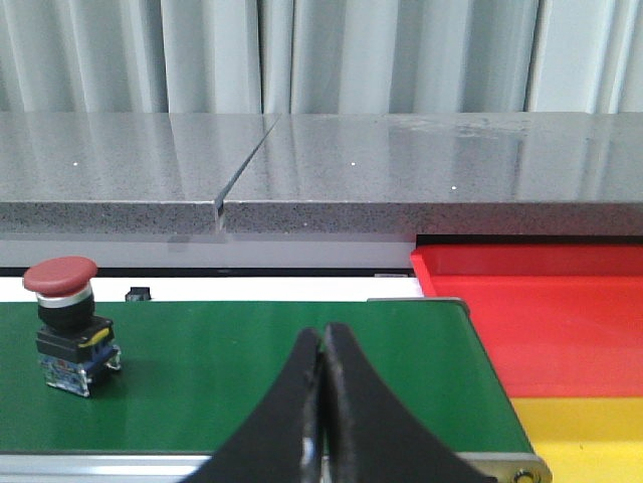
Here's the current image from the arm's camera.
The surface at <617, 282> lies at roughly 55cm from the camera.
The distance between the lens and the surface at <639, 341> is 45cm.
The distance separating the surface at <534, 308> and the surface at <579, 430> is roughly 18cm.
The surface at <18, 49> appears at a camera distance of 106cm.
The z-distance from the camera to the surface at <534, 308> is 51cm.
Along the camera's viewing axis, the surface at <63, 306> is 27cm out.
